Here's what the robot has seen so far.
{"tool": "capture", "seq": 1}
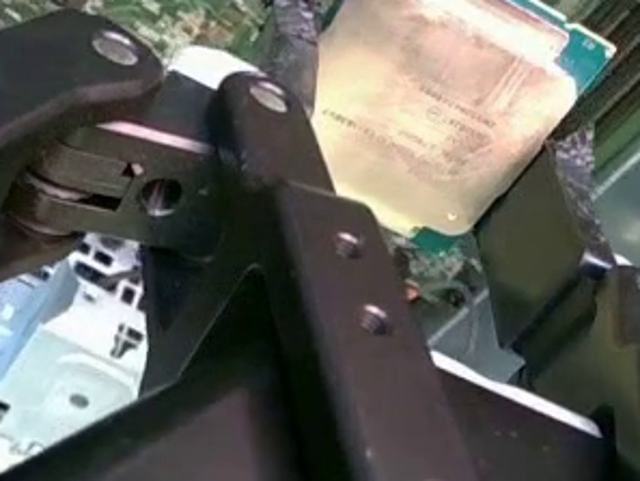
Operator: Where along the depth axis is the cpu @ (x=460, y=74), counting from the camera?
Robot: The camera is 13.7cm from the cpu @ (x=460, y=74).
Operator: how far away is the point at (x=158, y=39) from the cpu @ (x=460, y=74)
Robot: ~17.6cm
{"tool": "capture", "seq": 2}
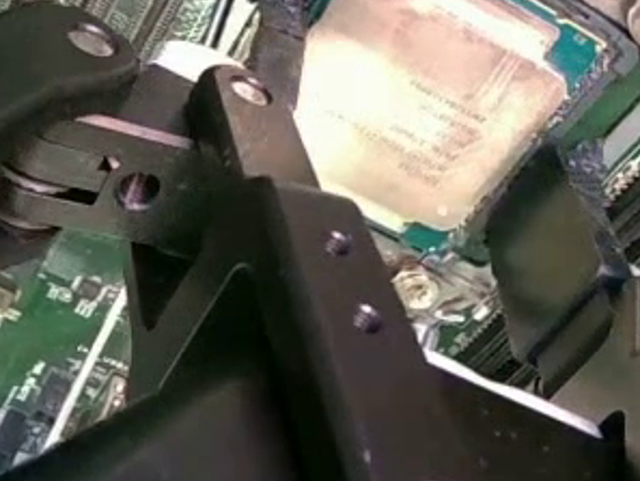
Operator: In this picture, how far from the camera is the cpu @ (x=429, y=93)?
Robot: Depth: 14.2cm.
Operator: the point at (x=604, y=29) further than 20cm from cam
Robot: No
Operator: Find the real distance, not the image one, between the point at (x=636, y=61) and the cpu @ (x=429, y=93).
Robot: About 3.5cm apart.
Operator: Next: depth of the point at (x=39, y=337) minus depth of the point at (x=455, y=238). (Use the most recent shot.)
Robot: The point at (x=39, y=337) is farther by 3.5cm.
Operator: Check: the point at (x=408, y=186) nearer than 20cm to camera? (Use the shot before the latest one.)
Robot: Yes
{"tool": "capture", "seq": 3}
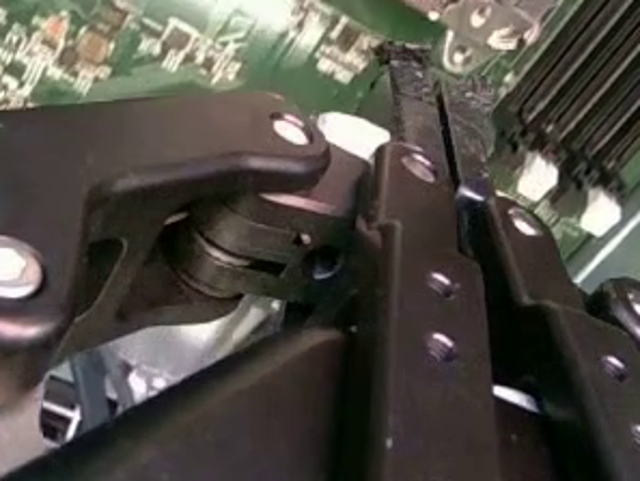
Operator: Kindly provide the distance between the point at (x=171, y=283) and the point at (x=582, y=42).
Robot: Straight line: 13.3cm.
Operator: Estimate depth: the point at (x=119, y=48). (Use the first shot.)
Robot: Close to 10.4cm.
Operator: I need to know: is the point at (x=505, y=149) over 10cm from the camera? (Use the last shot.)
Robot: Yes
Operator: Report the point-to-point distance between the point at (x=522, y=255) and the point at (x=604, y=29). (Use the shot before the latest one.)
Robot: Around 4.0cm, point to point.
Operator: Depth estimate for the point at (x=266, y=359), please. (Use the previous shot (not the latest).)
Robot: 7.9cm from the camera.
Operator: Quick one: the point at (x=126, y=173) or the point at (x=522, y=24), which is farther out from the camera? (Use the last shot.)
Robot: The point at (x=522, y=24) sits farther back.
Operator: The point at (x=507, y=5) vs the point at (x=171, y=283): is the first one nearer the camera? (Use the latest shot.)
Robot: No
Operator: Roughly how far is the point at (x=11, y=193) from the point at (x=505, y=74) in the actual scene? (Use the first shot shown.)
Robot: Estimated: 7.8cm.
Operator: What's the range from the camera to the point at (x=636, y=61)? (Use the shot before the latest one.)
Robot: 14.0cm or so.
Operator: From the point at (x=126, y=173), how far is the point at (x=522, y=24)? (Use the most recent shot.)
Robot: It's about 13.4cm.
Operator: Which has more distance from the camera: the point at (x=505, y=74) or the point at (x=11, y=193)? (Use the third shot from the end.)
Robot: That's the point at (x=505, y=74).
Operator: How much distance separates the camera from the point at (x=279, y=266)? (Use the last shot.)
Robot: 11.4cm from the camera.
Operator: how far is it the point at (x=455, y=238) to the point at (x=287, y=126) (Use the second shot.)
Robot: ~6.7cm
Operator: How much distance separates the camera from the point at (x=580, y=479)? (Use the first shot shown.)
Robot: 8.5cm from the camera.
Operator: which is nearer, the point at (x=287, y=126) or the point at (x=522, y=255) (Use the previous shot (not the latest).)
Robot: The point at (x=287, y=126) sits closer.
